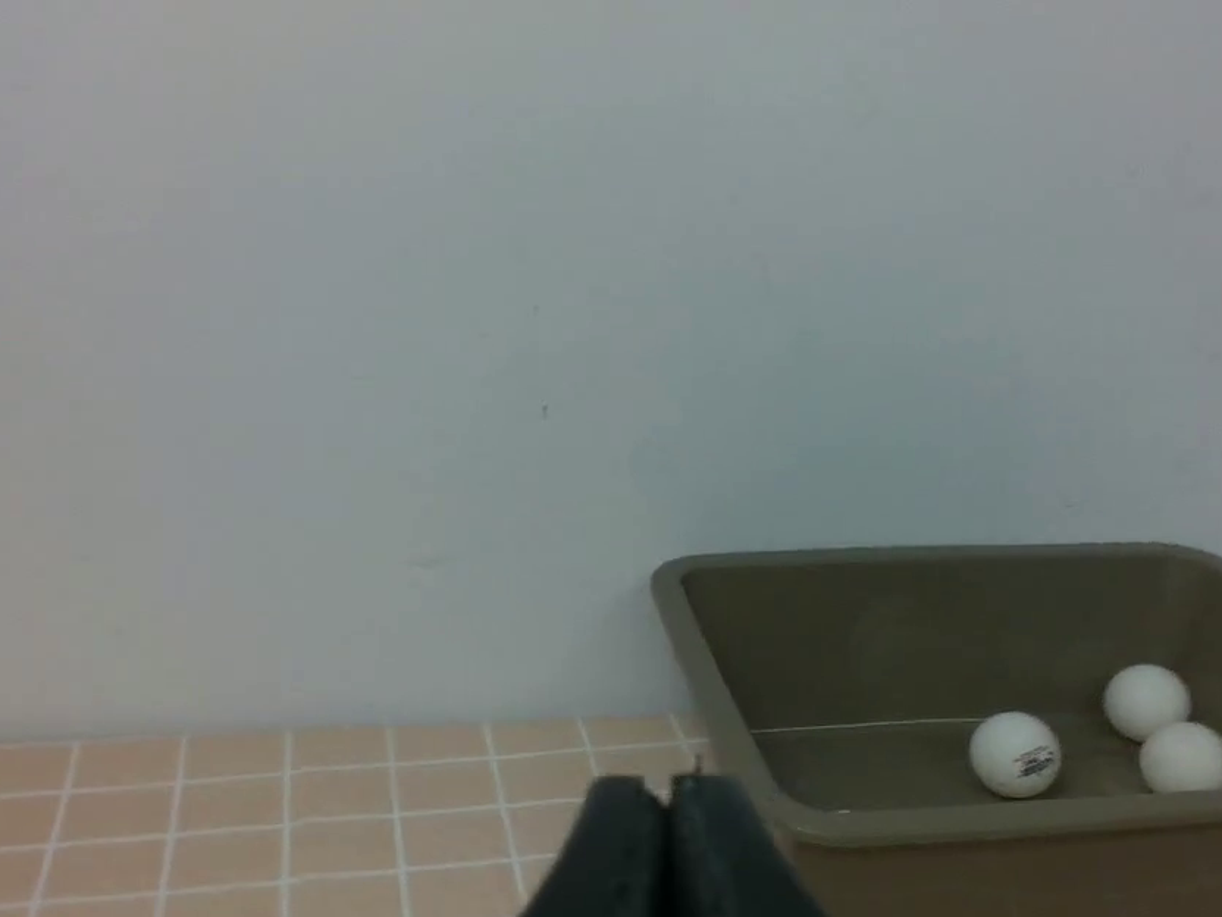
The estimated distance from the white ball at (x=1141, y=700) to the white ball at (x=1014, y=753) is 10cm.
